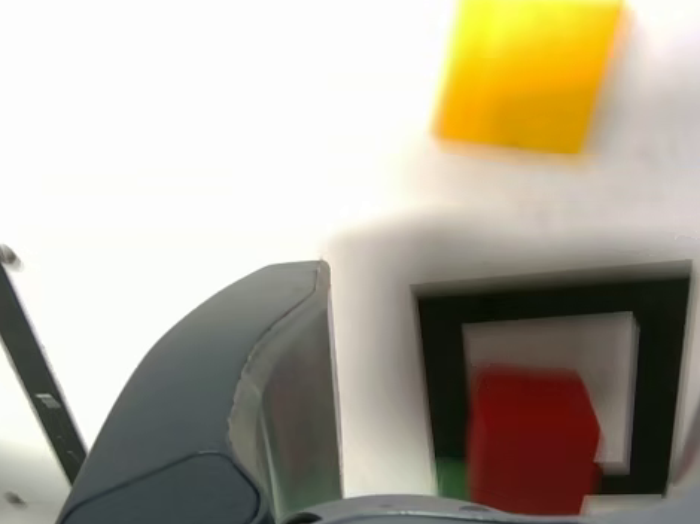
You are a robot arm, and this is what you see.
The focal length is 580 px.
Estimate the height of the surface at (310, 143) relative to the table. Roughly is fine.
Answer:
It's 0.00 m up.
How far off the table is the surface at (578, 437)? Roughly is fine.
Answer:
It's 0.04 m up.
